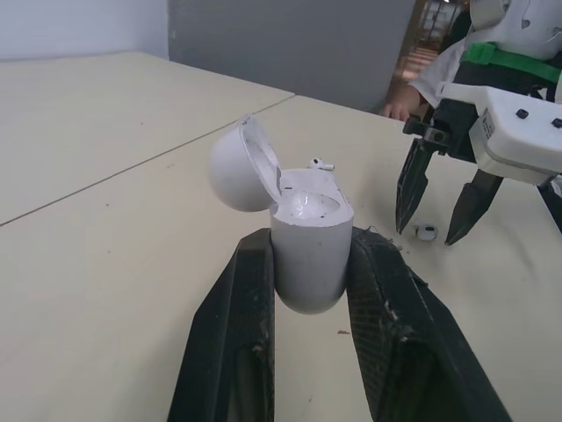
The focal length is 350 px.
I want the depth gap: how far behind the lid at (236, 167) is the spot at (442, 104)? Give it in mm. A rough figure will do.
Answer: 147 mm
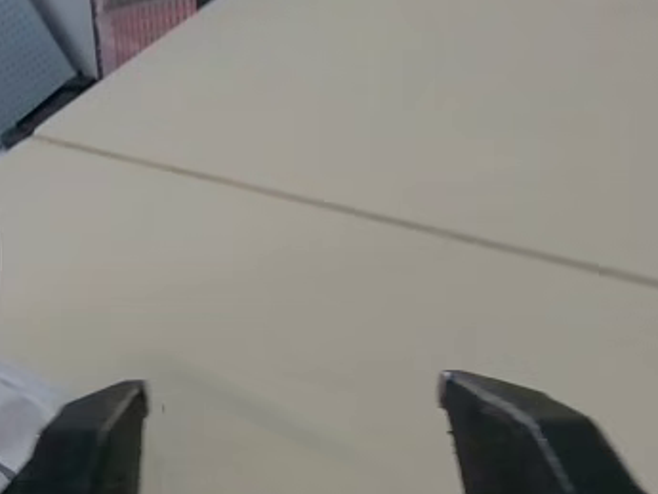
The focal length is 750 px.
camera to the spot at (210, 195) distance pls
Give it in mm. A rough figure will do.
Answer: 496 mm
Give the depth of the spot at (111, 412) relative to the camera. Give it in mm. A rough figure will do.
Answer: 81 mm
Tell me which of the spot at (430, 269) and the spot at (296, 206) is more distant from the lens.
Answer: the spot at (296, 206)
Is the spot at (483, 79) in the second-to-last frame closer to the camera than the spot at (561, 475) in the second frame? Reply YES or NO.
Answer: NO
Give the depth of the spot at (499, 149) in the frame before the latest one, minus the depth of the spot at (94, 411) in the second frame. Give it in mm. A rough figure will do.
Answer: 75 mm
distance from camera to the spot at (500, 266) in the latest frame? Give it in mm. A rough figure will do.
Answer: 334 mm
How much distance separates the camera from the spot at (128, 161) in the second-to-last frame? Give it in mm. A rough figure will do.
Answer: 326 mm
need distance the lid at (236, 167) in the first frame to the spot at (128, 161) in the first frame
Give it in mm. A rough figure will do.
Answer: 286 mm
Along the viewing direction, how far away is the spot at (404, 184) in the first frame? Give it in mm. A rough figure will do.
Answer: 250 mm
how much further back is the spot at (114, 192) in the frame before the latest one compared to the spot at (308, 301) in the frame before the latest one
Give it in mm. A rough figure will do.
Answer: 197 mm
